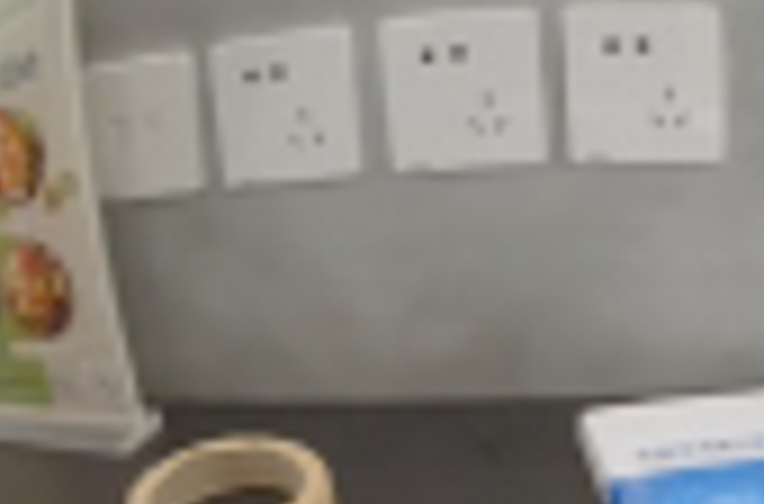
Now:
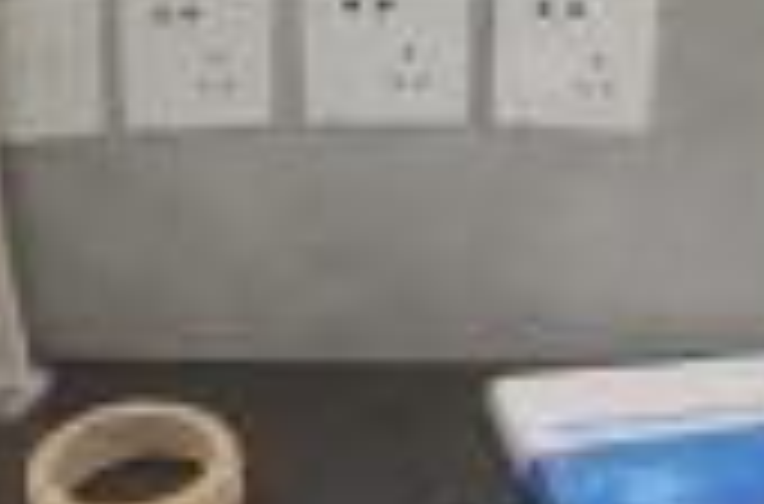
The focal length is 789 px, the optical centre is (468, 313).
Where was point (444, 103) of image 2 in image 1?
[525, 144]
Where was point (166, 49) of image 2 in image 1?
[257, 107]
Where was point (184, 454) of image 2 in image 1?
[278, 484]
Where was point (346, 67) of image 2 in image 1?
[428, 115]
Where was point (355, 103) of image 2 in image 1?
[439, 149]
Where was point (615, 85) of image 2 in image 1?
[688, 116]
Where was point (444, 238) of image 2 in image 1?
[534, 276]
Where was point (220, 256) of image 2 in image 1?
[320, 301]
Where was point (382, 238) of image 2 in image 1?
[473, 278]
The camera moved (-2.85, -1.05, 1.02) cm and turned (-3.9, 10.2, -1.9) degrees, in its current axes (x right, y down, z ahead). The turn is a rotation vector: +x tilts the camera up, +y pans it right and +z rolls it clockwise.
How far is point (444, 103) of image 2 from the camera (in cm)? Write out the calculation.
Same point in image 1: (525, 144)
Lens distortion: small
Corrected for the turn = (525, 144) rotated by (3.9, -10.2, 1.9) degrees = (390, 86)
Disparity in x = 390 − 444 = -54 px
Pixels from centre = 390 − 468 = -78 px
Depth = (focal length × move right − pixels from centre × move ahead) ÷ disparity = (789 × (-2.85) − (-78) × 1.02) ÷ (-54) = (-2248.65 − (-79.56)) ÷ (-54) = -2169.09 ÷ (-54) = 40.2 cm
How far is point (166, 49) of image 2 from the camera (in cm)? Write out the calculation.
Same point in image 1: (257, 107)
Lens distortion: too large to triangulate
Depth by eye ≈ 39.0 cm
